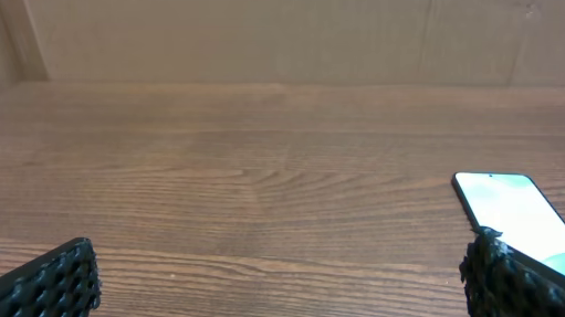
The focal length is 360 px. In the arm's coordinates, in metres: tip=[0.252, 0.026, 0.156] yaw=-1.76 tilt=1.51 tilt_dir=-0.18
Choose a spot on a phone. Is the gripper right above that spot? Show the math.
Phone: pixel (506, 204)
Where the gripper would land: below the image
Gap right in the image ~ 0.214 m
Gap up in the image ~ 0.186 m
Image right, in the arm's axes = (cos(yaw), sin(yaw)) = (cos(-1.76), sin(-1.76)) = (-0.188, -0.982)
Image up, in the arm's axes = (-sin(yaw), cos(yaw)) = (0.982, -0.188)
Move = gap right * image right + gap up * image up = 0.214 * (-0.188, -0.982) + 0.186 * (0.982, -0.188) = (0.142, -0.245) m
Target = tip + move = (0.252, 0.026) + (0.142, -0.245) = (0.394, -0.219) m
Distance to move = sqrt(0.142**2 + (-0.245)**2) = 0.283 m
Lined up (within 0.02 m)? 0.283 >= 0.02, so no
